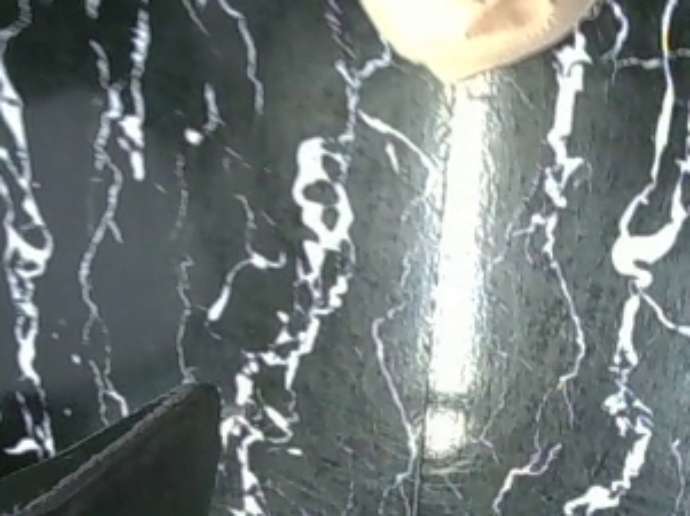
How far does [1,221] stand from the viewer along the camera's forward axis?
0.449 metres

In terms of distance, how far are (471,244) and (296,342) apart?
9.2cm

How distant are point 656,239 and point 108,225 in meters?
0.241

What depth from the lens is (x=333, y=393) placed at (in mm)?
383

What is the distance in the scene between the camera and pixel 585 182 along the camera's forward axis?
31.2 cm

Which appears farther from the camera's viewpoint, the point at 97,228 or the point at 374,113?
the point at 97,228

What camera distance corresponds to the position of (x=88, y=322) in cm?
43.9

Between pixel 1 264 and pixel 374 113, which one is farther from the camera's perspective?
pixel 1 264

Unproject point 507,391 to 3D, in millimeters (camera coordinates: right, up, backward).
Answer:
(64, -52, -345)

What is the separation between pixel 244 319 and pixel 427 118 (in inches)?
4.87

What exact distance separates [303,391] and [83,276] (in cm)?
12.0

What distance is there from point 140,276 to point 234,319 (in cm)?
5.0

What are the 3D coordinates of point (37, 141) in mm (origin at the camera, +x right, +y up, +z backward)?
(-135, 52, -426)

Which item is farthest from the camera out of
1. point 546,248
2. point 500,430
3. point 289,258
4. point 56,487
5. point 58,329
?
point 58,329

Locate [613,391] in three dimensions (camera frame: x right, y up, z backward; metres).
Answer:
(0.100, -0.050, -0.324)

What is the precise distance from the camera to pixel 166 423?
0.131 meters

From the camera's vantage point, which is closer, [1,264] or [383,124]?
[383,124]

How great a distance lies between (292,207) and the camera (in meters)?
0.372

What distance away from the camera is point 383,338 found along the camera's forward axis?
36.6 centimetres

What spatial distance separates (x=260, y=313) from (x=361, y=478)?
8.3cm

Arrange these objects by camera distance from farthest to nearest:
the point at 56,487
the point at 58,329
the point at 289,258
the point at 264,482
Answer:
1. the point at 58,329
2. the point at 264,482
3. the point at 289,258
4. the point at 56,487

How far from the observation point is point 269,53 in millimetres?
360

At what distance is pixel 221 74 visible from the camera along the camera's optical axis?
14.68 inches
